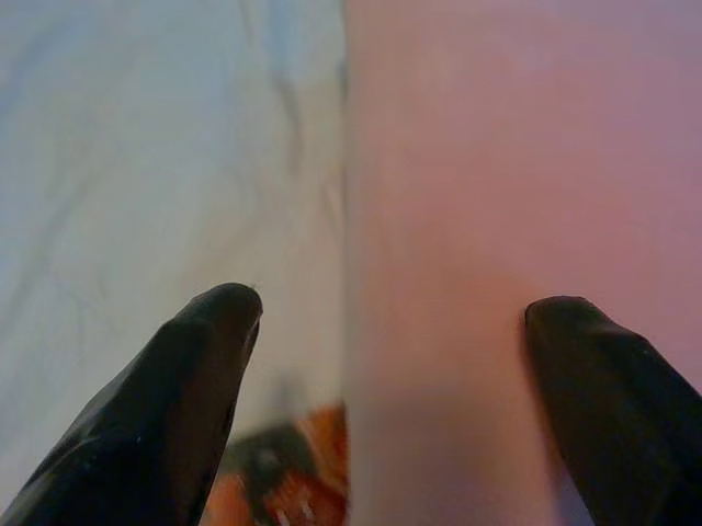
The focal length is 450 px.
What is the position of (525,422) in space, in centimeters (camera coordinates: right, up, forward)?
(3.6, -3.3, 9.3)

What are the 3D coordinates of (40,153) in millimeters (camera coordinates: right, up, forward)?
(-197, 69, 278)

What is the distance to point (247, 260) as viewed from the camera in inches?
9.95

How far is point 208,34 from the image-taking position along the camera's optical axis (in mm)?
348

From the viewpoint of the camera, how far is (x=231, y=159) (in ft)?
0.945

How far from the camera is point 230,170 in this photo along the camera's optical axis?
283 millimetres

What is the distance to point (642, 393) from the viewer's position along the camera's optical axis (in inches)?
2.57

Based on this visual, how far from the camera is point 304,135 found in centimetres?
30.4

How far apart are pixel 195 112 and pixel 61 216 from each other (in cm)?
10.9

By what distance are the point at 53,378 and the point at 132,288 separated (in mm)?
55

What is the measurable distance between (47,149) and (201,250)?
0.420 feet

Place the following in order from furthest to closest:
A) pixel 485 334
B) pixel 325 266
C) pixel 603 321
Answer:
pixel 325 266, pixel 485 334, pixel 603 321

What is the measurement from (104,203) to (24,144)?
75mm

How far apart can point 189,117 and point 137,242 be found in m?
0.102

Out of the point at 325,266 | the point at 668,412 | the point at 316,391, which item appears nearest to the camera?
the point at 668,412

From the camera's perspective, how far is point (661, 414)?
62mm

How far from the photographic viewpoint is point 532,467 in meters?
0.093

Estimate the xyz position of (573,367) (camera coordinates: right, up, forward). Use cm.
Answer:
(4.0, -1.9, 8.1)

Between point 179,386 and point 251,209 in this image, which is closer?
point 179,386

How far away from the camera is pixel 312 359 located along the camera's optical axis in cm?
22.4

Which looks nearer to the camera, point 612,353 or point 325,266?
point 612,353

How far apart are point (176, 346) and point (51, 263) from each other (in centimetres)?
21.8

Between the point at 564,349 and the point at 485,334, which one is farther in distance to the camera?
the point at 485,334
